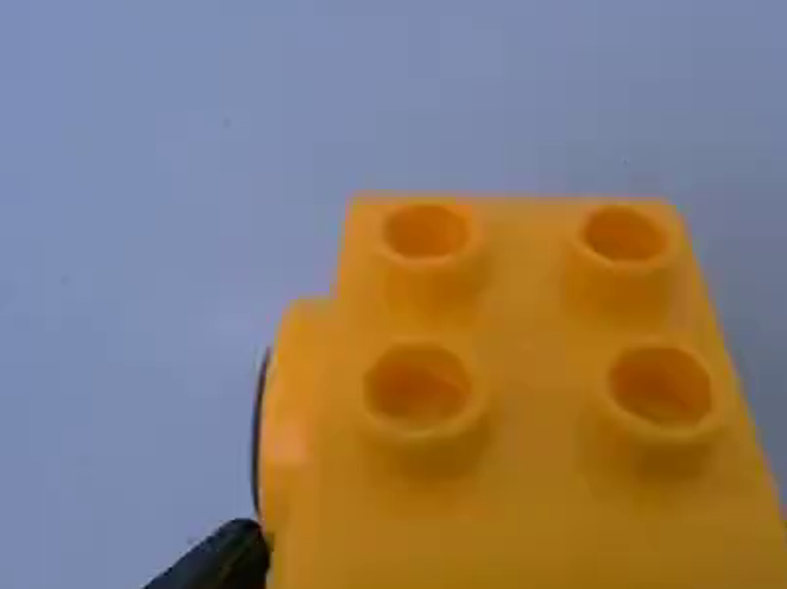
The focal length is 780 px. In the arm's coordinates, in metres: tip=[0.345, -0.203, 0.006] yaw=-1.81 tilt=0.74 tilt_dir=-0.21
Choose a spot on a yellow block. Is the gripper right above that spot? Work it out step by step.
Yellow block: pixel (523, 519)
Going straight down, the gripper lands at: (511, 560)
Error right in the picture: about 0.002 m
Error up in the picture: about 0.006 m
Picture right, in the arm's axes = (cos(yaw), sin(yaw)) = (cos(-1.81), sin(-1.81)) = (-0.237, -0.972)
Picture up, in the arm's axes = (-sin(yaw), cos(yaw)) = (0.972, -0.237)
Move = error right * picture right + error up * picture up = 0.002 * (-0.237, -0.972) + 0.006 * (0.972, -0.237) = (0.005, -0.003) m
New position = tip + move = (0.345, -0.203) + (0.005, -0.003) = (0.350, -0.206) m
Distance to move = sqrt(0.005^2 + (-0.003)^2) = 0.006 m
Lined up (within 0.02 m)? 0.006 < 0.02, so yes
